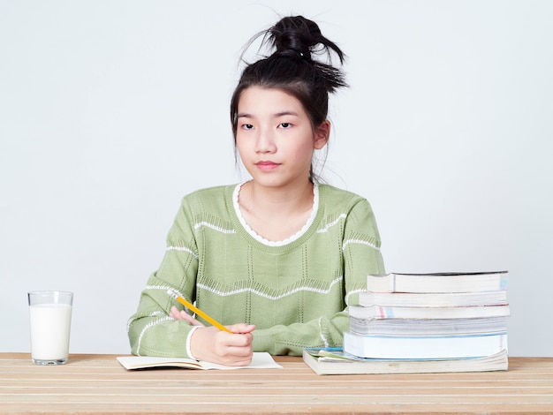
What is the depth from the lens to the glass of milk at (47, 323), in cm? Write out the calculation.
Edges: (49, 290), (49, 364)
Actual size parallel to the image plane ≈ 11.5 cm
Size in the image = 364 - 290 = 74 px
Focal length ≈ 1160 px
Distance = focal length · actual size / size in the image = 1160 · 11.5 / 74 = 180.3 cm
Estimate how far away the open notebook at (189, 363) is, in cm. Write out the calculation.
Edges: (119, 364), (274, 359)
Actual size parallel to the image plane ≈ 23.7 cm
Size in the image = √((274 - 119)² + (364 - 359)²) = 155 px
Distance = focal length · actual size / size in the image = 1160 · 23.7 / 155 = 177.4 cm
